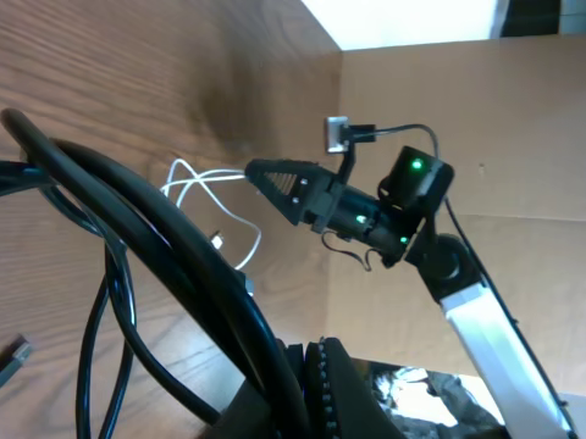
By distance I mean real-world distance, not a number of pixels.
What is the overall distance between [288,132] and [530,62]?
0.577 metres

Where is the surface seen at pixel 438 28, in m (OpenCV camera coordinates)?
(0.324, -0.424, 0.865)

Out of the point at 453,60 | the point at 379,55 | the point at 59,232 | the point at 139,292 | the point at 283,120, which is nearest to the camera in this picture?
the point at 59,232

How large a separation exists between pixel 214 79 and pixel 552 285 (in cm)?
86.6

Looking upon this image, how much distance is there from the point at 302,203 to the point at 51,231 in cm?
22.3

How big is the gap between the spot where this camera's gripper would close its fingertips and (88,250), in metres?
0.335

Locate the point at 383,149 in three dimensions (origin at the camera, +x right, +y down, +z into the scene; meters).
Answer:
(0.231, -0.178, 1.000)

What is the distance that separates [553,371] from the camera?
0.911 m

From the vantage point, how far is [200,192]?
523mm

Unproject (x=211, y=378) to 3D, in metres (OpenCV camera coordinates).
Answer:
(-0.119, 0.233, 0.583)

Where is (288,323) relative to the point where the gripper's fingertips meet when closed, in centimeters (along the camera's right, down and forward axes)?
(-1.1, 18.9, 75.2)

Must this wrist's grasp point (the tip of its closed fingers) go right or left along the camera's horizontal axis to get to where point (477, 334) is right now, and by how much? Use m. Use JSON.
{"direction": "right", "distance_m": 0.195}

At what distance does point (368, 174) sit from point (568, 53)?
1.671 ft

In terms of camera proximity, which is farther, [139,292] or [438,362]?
[438,362]

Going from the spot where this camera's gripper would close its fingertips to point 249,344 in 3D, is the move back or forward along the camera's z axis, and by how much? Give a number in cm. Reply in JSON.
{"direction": "back", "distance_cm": 2.5}

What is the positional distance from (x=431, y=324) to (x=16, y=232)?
0.931m

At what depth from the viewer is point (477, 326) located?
0.414 metres

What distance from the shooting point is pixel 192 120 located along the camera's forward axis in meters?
0.493

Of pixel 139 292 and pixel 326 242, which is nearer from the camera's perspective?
pixel 139 292

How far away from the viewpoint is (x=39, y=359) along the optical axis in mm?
335

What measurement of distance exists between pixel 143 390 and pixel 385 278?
71.1cm

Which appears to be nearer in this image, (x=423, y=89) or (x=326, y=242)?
(x=423, y=89)

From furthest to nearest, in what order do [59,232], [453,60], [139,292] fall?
[453,60] > [139,292] > [59,232]

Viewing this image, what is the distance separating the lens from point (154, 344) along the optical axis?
463 mm

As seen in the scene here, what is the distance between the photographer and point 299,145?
2.686 ft

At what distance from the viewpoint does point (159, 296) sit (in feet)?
1.524

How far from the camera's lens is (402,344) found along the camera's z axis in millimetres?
1032
